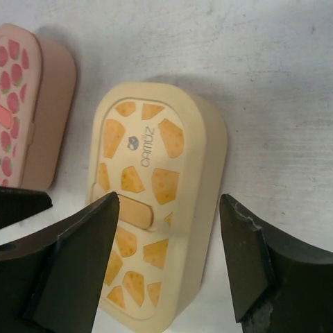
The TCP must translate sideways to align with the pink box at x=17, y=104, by 16.3cm to the left.
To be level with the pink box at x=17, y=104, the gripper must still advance 14.5cm.
